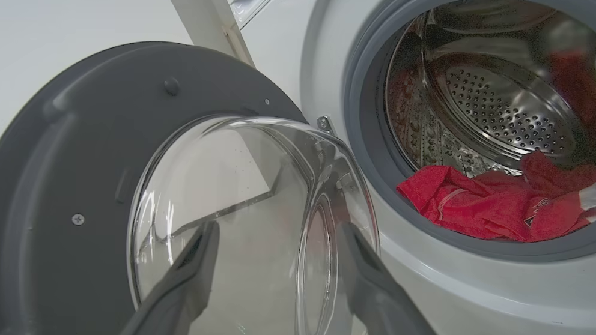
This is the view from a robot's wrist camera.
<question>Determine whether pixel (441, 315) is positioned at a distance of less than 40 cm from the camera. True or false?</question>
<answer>False.</answer>
